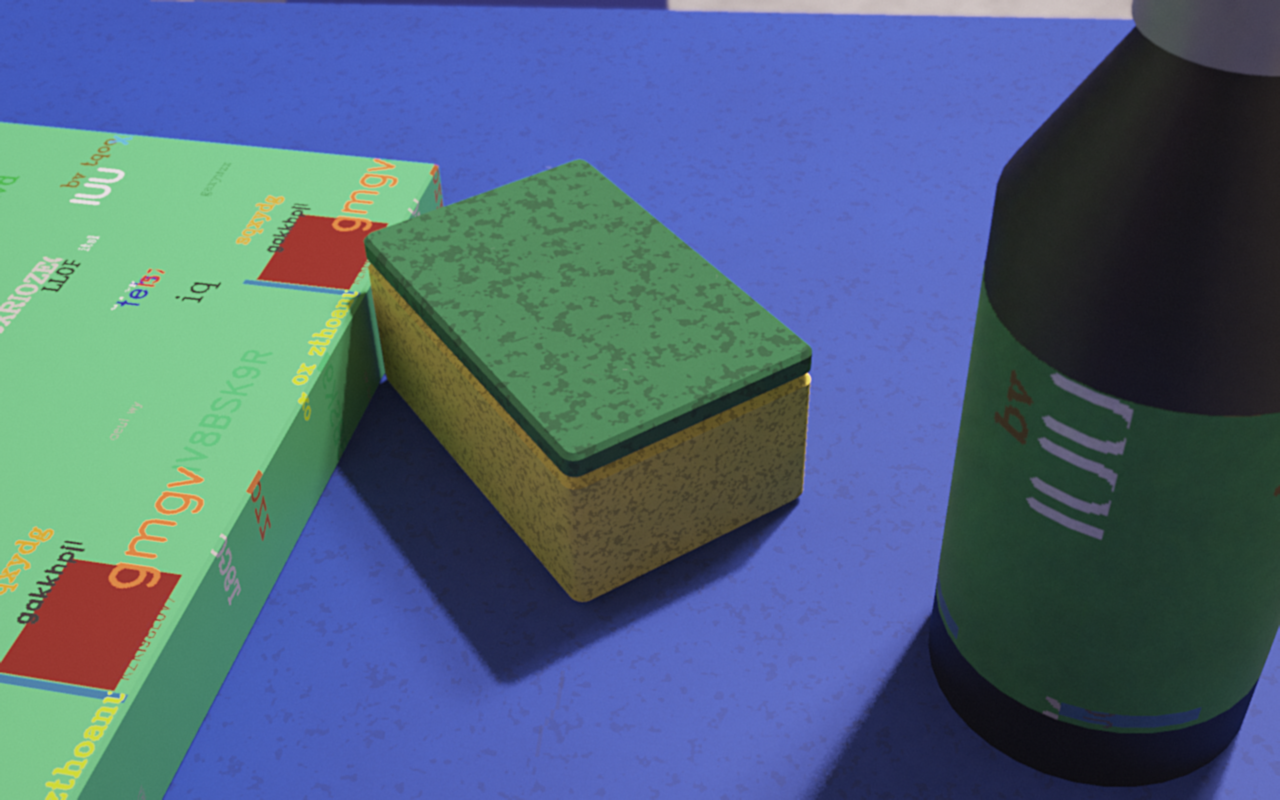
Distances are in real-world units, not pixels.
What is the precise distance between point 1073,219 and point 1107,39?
28.5 centimetres

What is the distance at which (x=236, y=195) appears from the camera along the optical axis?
0.365m

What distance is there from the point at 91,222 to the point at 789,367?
171mm

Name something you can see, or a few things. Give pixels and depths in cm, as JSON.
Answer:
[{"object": "sponge", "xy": [590, 373], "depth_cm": 29.1}]

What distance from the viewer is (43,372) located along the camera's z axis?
0.316m

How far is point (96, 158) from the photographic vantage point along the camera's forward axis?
1.245ft

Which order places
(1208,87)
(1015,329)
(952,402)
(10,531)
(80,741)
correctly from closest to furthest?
(1208,87), (1015,329), (80,741), (10,531), (952,402)

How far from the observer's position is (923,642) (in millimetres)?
292

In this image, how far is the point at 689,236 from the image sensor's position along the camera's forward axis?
0.395 m

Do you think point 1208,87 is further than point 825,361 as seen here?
No

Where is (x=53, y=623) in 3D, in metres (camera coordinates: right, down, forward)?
(-0.100, 0.038, 0.264)

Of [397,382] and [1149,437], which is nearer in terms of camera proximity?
[1149,437]

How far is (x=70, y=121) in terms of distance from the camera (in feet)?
1.461

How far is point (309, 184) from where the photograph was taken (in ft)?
1.209

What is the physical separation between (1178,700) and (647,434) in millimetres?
100

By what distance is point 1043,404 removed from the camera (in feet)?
0.738

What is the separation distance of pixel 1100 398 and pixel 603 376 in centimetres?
10.3

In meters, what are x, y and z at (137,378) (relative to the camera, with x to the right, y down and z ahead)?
(-0.102, -0.004, 0.314)
